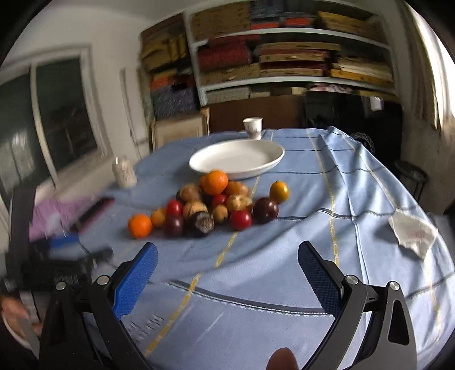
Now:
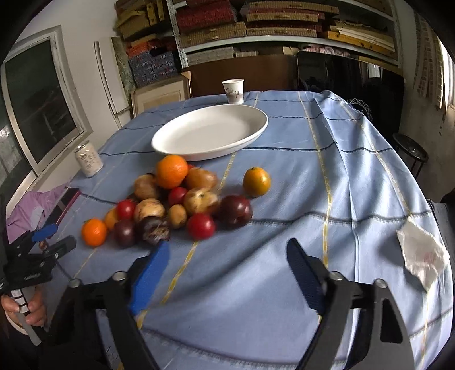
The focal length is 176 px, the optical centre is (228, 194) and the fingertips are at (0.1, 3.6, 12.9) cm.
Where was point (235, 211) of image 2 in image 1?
[267, 206]
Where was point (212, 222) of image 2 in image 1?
[249, 216]
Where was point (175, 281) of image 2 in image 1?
[222, 256]
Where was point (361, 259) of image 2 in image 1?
[361, 239]
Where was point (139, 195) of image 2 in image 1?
[185, 199]
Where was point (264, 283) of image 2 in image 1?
[291, 254]
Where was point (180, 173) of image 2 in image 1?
[223, 183]
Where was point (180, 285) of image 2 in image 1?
[226, 258]
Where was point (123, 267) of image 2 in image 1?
[175, 249]
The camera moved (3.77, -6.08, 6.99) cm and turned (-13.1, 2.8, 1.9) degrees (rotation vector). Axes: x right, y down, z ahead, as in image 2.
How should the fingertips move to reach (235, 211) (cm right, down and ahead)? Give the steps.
Match in image 1: (267, 206)
Lens distortion: small
Without the rotation = (267, 206) rotated by (13.1, -2.8, -1.9) degrees = (258, 164)
Parallax in y = 164 − 211 = -47 px
Pixels from centre = 164 − 194 = -30 px
Depth = (focal length × move down − pixels from centre × move ahead) ÷ parallax = (176 × (-6.08) − (-30) × 6.99) ÷ (-47) = (-1070.08 − (-209.7)) ÷ (-47) = -860.38 ÷ (-47) = 18.3 cm
Right of the camera = (x − centre x) × depth ÷ focal length = (235 − 228) × 18.3 ÷ 176 = 0.7 cm
Down from the camera = (y − centre y) × depth ÷ focal length = (211 − 194) × 18.3 ÷ 176 = 1.8 cm
From the fingertips = (right, down, depth) − fingertips = (0.7, 1.8, 18.3) − (0.1, 3.6, 12.9) = (0.6, -1.8, 5.4) cm
Would the fingertips close on that exact spot? no
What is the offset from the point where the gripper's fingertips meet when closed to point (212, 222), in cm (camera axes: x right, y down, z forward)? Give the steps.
Match in image 1: (249, 216)
Lens distortion: small
Without the rotation = (249, 216) rotated by (13.1, -2.8, -1.9) degrees = (240, 175)
Parallax in y = 175 − 222 = -47 px
Pixels from centre = 175 − 194 = -19 px
Depth = (focal length × move down − pixels from centre × move ahead) ÷ parallax = (176 × (-6.08) − (-19) × 6.99) ÷ (-47) = (-1070.08 − (-132.81)) ÷ (-47) = -937.27 ÷ (-47) = 19.9 cm
Right of the camera = (x − centre x) × depth ÷ focal length = (212 − 228) × 19.9 ÷ 176 = -1.8 cm
Down from the camera = (y − centre y) × depth ÷ focal length = (222 − 194) × 19.9 ÷ 176 = 3.2 cm
From the fingertips = (right, down, depth) − fingertips = (-1.8, 3.2, 19.9) − (0.1, 3.6, 12.9) = (-1.9, -0.4, 7.0) cm
Would the fingertips close on that exact spot? no
